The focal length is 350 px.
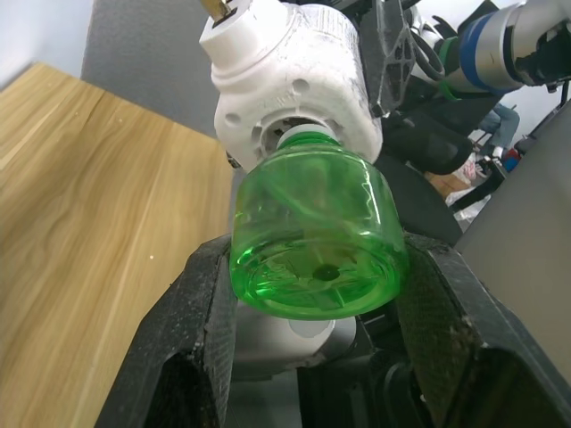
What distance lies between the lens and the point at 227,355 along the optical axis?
0.074 meters

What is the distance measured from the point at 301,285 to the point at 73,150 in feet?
1.430

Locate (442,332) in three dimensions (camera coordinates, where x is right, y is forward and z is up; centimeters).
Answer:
(3.0, 6.6, -2.2)

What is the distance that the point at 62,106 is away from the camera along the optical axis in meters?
0.456

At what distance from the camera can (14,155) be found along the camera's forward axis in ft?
1.229

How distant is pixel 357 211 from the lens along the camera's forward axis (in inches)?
2.98

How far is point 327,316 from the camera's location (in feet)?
0.300

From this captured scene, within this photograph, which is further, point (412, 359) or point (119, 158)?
point (119, 158)

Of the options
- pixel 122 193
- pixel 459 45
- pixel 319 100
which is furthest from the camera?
pixel 122 193

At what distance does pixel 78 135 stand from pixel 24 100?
0.076 metres

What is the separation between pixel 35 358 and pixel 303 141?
0.979 feet

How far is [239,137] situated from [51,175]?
0.359 m

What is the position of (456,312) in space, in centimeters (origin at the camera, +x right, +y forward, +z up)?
(3.0, 6.2, -1.8)

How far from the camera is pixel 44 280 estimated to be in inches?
12.25

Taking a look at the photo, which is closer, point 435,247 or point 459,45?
point 435,247

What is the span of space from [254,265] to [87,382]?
0.280 metres

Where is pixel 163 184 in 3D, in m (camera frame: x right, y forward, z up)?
(-0.161, 0.465, 0.039)

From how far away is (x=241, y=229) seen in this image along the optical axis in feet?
0.260

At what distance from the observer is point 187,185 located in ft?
1.597

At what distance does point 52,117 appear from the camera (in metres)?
0.436

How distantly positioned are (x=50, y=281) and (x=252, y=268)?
316 millimetres

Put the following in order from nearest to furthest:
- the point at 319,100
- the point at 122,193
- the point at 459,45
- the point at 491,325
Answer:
the point at 491,325, the point at 319,100, the point at 459,45, the point at 122,193

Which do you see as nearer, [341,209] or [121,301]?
[341,209]
